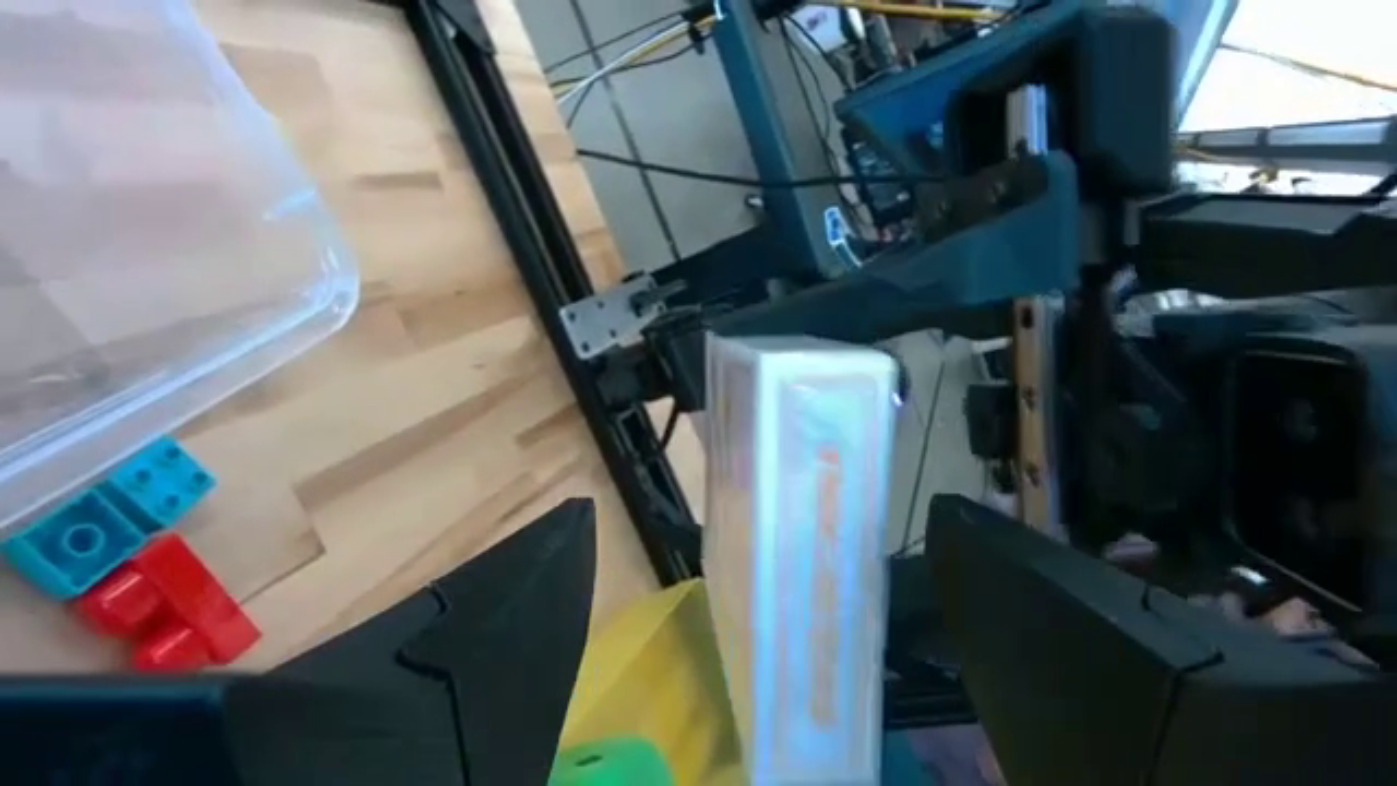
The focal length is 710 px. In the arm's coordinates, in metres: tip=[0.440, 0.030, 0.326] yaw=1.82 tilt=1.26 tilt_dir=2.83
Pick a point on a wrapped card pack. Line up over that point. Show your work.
Wrapped card pack: pixel (806, 544)
Spot straight below the gripper: (769, 523)
Error right in the picture ≈ -0.002 m
Error up in the picture ≈ -0.006 m
Picture right, in the arm's axes = (cos(yaw), sin(yaw)) = (cos(1.82), sin(1.82)) = (-0.247, 0.969)
Picture up, in the arm's axes = (-sin(yaw), cos(yaw)) = (-0.969, -0.247)
Move = error right × picture right + error up × picture up = -0.002 × (-0.247, 0.969) + (-0.006) × (-0.969, -0.247) = (0.006, 0.000) m
Target = tip + move = (0.440, 0.030) + (0.006, 0.000) = (0.446, 0.030) m
Distance to move = √(0.006² + 0.000²) = 0.006 m
Lined up before the move (within 0.02 m)? 0.006 < 0.02, so yes
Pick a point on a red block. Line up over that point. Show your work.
Red block: pixel (162, 612)
Spot straight below the gripper: (769, 523)
Error right in the picture ≈ 0.046 m (as if seen from straight overhead; perspective puts the point's pixel left of the landing spot)
Error up in the picture ≈ 0.046 m (as if seen from straight overhead; perspective puts the point's pixel below the landing spot)
Picture right, in the arm's axes = (cos(yaw), sin(yaw)) = (cos(1.82), sin(1.82)) = (-0.247, 0.969)
Picture up, in the arm's axes = (-sin(yaw), cos(yaw)) = (-0.969, -0.247)
Move = error right × picture right + error up × picture up = 0.046 × (-0.247, 0.969) + 0.046 × (-0.969, -0.247) = (-0.056, 0.033) m
Target = tip + move = (0.440, 0.030) + (-0.056, 0.033) = (0.384, 0.063) m
Distance to move = √((-0.056)² + 0.033²) = 0.065 m
Lined up before the move (within 0.02 m)? 0.065 ≥ 0.02, so no
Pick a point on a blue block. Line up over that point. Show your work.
Blue block: pixel (90, 536)
Spot straight below the gripper: (769, 523)
Error right in the picture ≈ 0.010 m (as if seen from straight overhead; perspective puts the point's pixel left of the landing spot)
Error up in the picture ≈ 0.070 m
Picture right, in the arm's axes = (cos(yaw), sin(yaw)) = (cos(1.82), sin(1.82)) = (-0.247, 0.969)
Picture up, in the arm's axes = (-sin(yaw), cos(yaw)) = (-0.969, -0.247)
Move = error right × picture right + error up × picture up = 0.010 × (-0.247, 0.969) + 0.070 × (-0.969, -0.247) = (-0.070, -0.008) m
Target = tip + move = (0.440, 0.030) + (-0.070, -0.008) = (0.370, 0.022) m
Distance to move = √((-0.070)² + (-0.008)²) = 0.070 m
Lined up before the move (within 0.02 m)? 0.070 ≥ 0.02, so no
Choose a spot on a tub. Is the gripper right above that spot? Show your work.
Tub: pixel (151, 260)
Spot straight below the gripper: (769, 523)
Error right in the picture ≈ -0.017 m
Error up in the picture ≈ 0.216 m
Picture right, in the arm's axes = (cos(yaw), sin(yaw)) = (cos(1.82), sin(1.82)) = (-0.247, 0.969)
Picture up, in the arm's axes = (-sin(yaw), cos(yaw)) = (-0.969, -0.247)
Move = error right × picture right + error up × picture up = -0.017 × (-0.247, 0.969) + 0.216 × (-0.969, -0.247) = (-0.205, -0.070) m
Target = tip + move = (0.440, 0.030) + (-0.205, -0.070) = (0.235, -0.040) m
Distance to move = √((-0.205)² + (-0.070)²) = 0.217 m
Lined up (within 0.02 m)? 0.217 ≥ 0.02, so no
